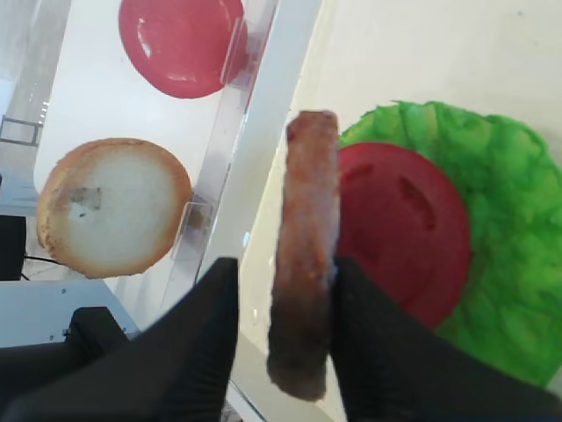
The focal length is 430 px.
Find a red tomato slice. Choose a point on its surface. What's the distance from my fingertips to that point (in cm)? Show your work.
Where the fingertips would meet: at (282, 285), depth: about 12.2 cm
Red tomato slice: at (176, 40), depth: about 25.3 cm
Ahead = object depth - fingertip depth = 25.3 - 12.2 = 13.1 cm
Right of the fingertips: about -6.2 cm
Down from the fingertips: about -11.7 cm
Total distance = sqrt(ahead^2 + right^2 + down^2) = sqrt(13.1^2 + (-6.2)^2 + (-11.7)^2) = 18.6 cm
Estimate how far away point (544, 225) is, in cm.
13.6
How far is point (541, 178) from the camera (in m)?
0.139
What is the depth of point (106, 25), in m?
0.489
